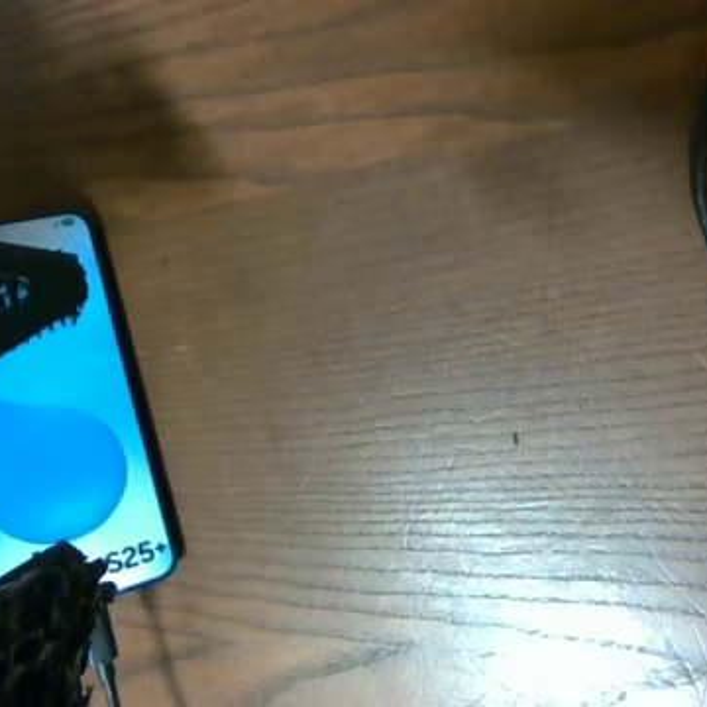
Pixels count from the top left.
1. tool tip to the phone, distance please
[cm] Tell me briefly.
About 21.6 cm.
